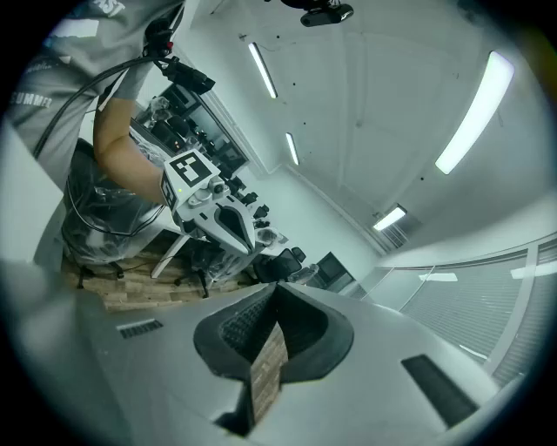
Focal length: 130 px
| camera-to-point at x=298, y=250 distance (m) | 2.83 |
| measured depth of the point at x=351, y=173 (m) | 3.39 |
| additional distance the point at x=366, y=221 beyond the point at x=318, y=121 (m) | 1.09 |
| nearest pick (the point at x=270, y=129, the point at x=298, y=185) | point at x=270, y=129 |
| lens-to-point at x=337, y=290 distance (m) | 3.88 |
